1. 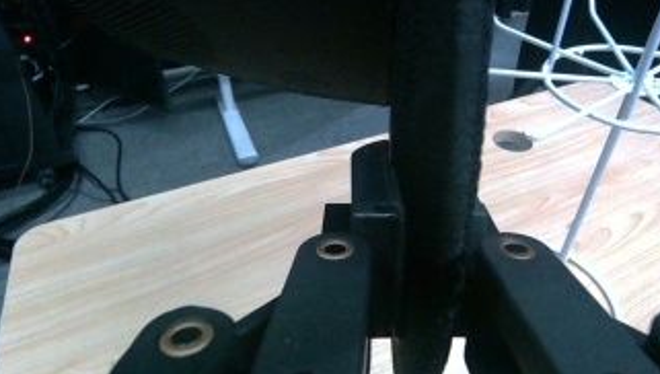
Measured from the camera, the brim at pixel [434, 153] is 66 mm away.
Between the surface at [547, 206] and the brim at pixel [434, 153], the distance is 446 mm.
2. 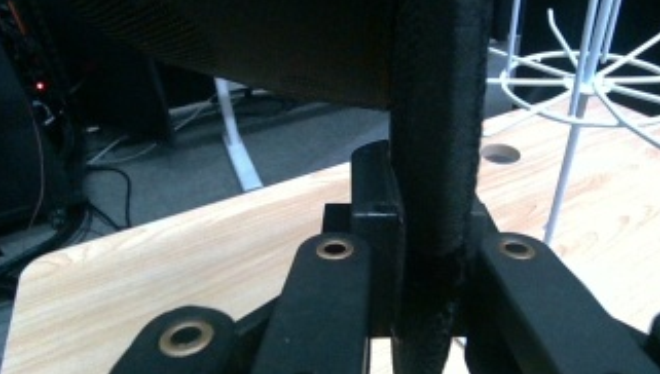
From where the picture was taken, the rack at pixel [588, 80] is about 248 mm away.
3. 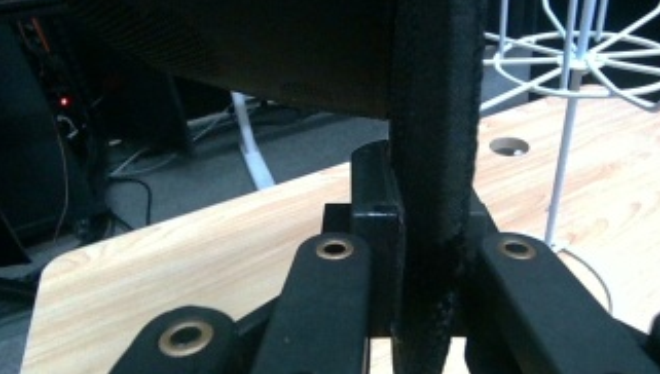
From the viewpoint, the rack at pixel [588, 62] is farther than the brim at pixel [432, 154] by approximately 182 mm.
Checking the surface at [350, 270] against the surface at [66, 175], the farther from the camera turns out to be the surface at [66, 175].
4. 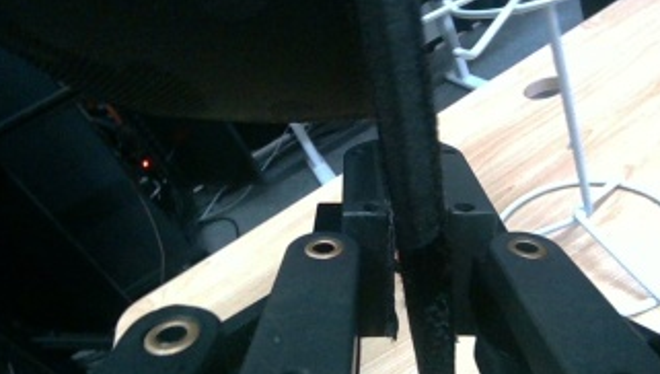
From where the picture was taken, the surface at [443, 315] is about 78 mm away.
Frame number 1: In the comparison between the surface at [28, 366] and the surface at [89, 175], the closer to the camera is the surface at [28, 366].
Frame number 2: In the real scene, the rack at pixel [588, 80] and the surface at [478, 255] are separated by 224 mm, point to point.
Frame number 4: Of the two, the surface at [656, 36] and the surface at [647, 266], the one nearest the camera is the surface at [647, 266].
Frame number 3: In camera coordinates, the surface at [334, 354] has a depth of 54 mm.
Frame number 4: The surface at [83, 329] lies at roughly 1293 mm from the camera.
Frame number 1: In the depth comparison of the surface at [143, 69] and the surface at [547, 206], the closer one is the surface at [547, 206].
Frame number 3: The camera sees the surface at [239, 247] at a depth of 470 mm.
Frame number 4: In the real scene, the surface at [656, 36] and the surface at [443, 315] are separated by 571 mm, point to point.
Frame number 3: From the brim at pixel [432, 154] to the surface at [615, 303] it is 368 mm.
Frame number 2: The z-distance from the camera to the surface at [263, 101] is 2131 mm.
